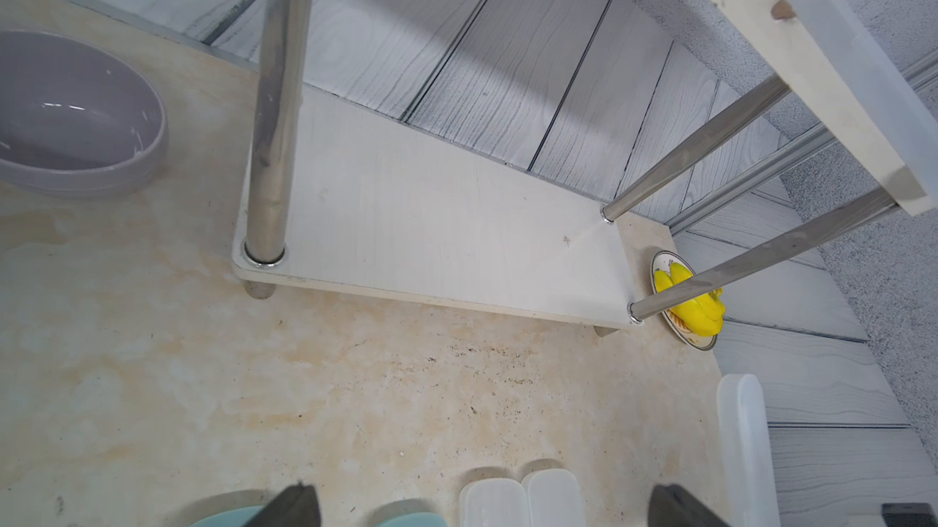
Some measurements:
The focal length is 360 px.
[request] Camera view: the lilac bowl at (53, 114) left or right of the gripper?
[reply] left
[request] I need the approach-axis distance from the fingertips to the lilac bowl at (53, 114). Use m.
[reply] 0.236 m
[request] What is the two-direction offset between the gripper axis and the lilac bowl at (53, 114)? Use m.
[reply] left 0.316 m, then up 0.078 m
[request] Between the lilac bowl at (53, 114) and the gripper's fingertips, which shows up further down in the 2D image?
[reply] the gripper's fingertips
